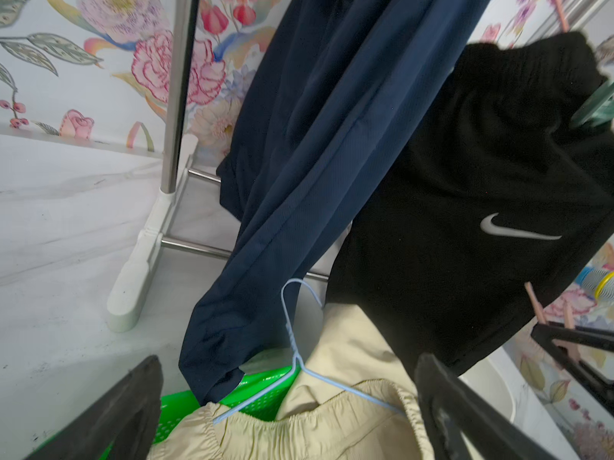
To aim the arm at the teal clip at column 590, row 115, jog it 25 cm right and 7 cm up.
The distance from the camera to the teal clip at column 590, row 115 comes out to 22 cm.
